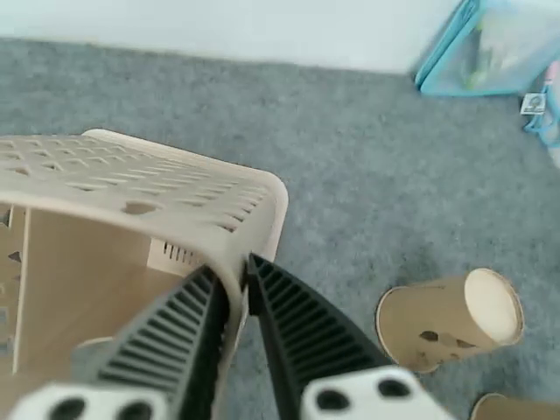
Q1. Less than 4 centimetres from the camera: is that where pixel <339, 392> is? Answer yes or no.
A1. No.

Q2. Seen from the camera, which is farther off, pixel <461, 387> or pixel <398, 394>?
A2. Pixel <461, 387>.

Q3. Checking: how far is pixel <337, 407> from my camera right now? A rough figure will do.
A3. 7 centimetres.

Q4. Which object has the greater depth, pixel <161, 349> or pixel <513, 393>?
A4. Pixel <513, 393>.

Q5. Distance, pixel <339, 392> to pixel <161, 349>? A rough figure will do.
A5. 4 centimetres.

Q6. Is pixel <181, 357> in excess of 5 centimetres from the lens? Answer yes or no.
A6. Yes.

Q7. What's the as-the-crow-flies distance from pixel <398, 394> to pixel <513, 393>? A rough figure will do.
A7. 41 centimetres.

